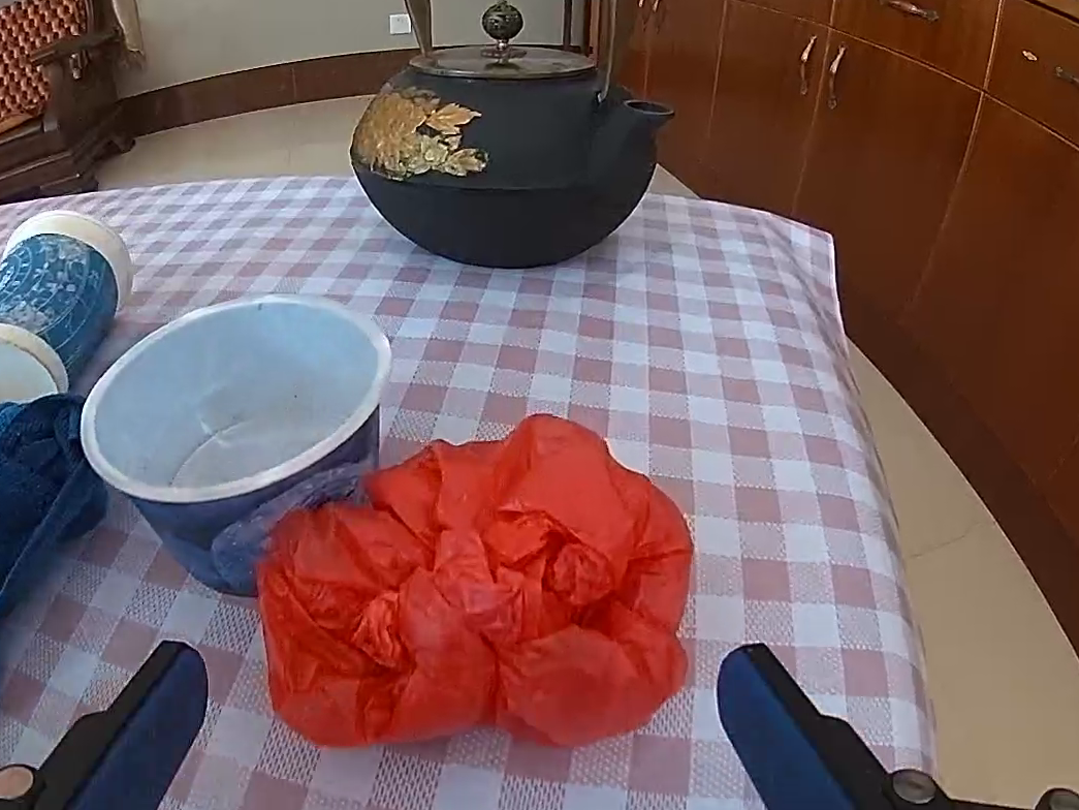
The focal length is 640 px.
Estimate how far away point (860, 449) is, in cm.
20.5
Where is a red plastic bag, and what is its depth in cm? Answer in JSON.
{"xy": [507, 582], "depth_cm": 11.4}
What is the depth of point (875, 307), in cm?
93.5
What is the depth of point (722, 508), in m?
0.19
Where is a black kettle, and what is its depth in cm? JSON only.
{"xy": [502, 152], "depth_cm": 22.7}
